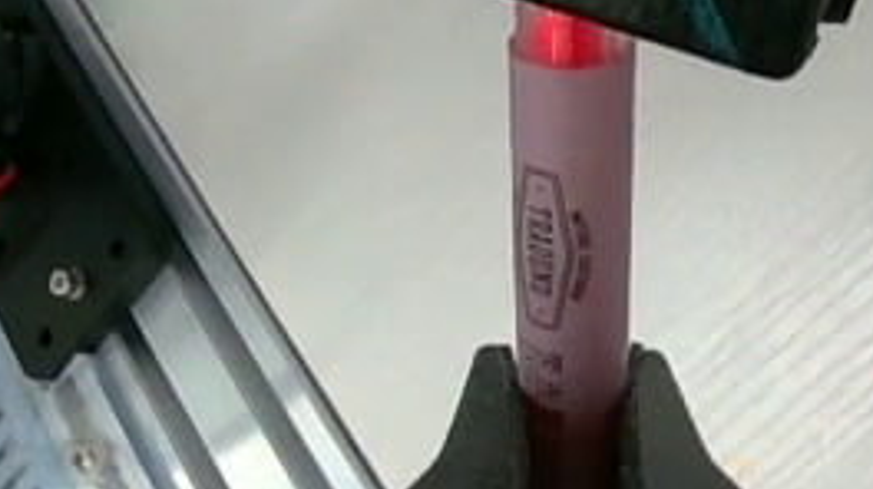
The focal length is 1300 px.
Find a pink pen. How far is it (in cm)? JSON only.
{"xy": [573, 67], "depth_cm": 10.4}
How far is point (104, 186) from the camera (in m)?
0.396
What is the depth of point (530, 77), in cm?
10.6
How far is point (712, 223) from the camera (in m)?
0.305
